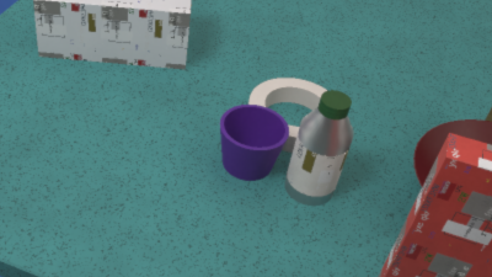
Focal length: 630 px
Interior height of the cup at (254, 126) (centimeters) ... 5.3 cm
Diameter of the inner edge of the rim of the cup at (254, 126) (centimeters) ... 6.6 cm
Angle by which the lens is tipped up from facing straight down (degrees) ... 49°
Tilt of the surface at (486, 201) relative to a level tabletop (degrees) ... 90°
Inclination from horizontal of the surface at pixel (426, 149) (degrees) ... 46°
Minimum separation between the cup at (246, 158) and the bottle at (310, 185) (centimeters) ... 1.0 cm
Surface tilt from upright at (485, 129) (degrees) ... 43°
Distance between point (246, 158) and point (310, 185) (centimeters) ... 7.2 cm
